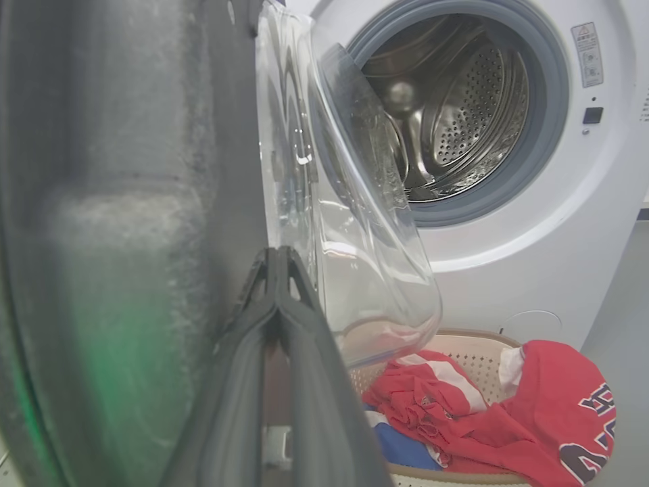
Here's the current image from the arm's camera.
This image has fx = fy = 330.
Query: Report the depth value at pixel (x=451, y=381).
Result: 0.571 m
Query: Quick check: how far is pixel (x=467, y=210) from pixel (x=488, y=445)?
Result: 0.339 m
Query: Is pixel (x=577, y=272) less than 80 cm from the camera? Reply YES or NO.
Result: YES
